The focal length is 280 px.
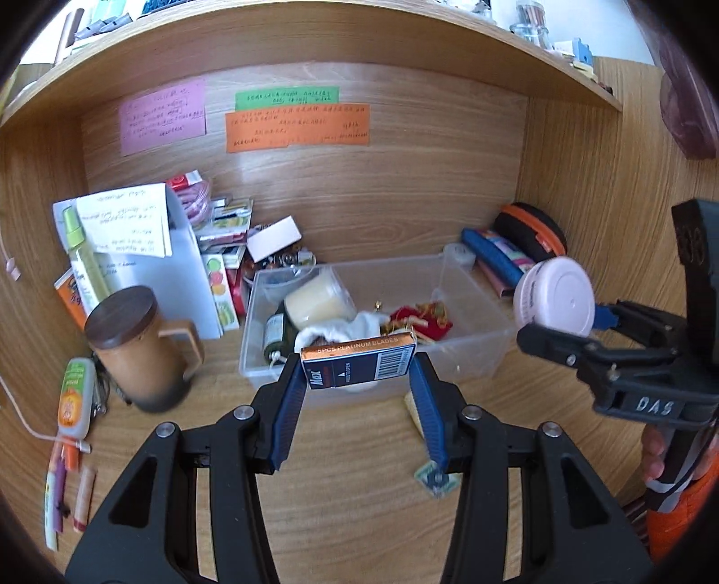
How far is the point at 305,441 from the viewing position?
223 millimetres

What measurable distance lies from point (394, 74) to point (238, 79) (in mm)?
222

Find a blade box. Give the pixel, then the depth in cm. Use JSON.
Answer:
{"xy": [358, 364], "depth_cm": 10.9}

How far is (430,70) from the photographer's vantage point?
0.32 meters

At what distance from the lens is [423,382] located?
0.10m

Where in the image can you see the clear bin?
(476, 354)

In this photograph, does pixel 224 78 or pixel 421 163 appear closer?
pixel 224 78

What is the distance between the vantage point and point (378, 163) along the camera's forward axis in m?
0.40

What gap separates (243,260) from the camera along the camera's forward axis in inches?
13.96

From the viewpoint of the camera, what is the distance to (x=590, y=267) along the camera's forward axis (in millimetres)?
333

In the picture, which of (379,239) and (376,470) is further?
(379,239)

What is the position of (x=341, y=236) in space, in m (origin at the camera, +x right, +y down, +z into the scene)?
(-0.030, -0.089, 0.446)

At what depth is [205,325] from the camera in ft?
1.04

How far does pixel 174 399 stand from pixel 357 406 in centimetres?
19.7

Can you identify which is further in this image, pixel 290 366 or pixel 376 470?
pixel 376 470

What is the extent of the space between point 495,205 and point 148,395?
625 mm

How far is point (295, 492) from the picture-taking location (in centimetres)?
18.0

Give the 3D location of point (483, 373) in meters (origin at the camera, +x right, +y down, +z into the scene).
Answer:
(0.141, 0.094, 0.281)

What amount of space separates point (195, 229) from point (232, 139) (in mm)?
145
